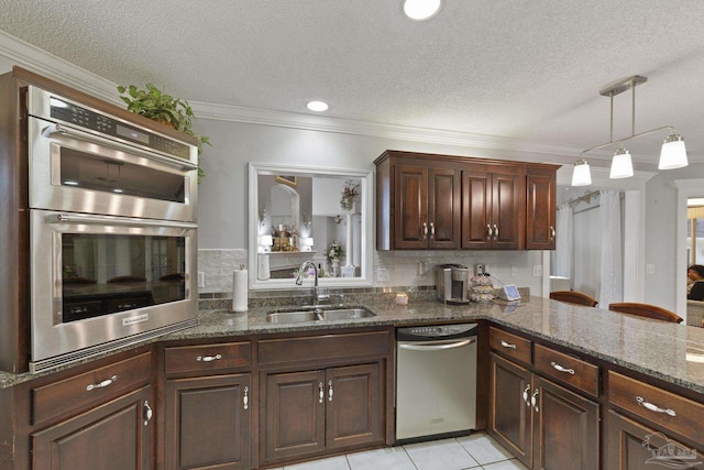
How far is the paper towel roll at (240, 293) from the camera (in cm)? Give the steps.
Edge pixels: (240, 269), (239, 312)
Physical size ≈ 32.3 cm
Size in pixels = √((240 − 239)² + (312 − 269)²) = 43 px
Focal length ≈ 330 px
Distance = focal length × physical size / size in pixels = 330 × 32.3 / 43 = 247.9 cm
